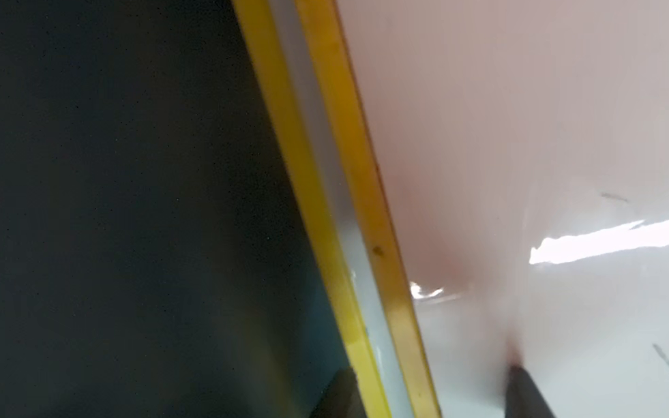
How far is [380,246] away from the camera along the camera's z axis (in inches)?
3.55

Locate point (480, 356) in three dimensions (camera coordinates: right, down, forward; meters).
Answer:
(0.031, 0.029, 0.098)

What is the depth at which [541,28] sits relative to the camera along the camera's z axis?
0.059 metres

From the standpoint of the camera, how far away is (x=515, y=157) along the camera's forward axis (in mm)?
73

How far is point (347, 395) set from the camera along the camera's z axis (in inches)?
3.67

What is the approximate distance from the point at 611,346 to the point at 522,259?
0.092ft

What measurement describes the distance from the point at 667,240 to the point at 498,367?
0.043m

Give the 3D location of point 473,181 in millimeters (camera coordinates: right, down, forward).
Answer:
(25, -4, 78)

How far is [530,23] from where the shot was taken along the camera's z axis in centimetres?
6.0

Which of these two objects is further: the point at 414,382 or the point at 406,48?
the point at 414,382

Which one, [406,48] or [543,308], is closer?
[406,48]

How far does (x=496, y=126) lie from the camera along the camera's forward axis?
0.232 feet

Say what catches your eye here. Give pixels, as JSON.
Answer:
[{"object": "box wall", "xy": [35, 84]}]

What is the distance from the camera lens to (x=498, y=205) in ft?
0.261

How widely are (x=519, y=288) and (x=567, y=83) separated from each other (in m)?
0.041

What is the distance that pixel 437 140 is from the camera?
75 mm

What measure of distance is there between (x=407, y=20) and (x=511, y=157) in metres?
0.028
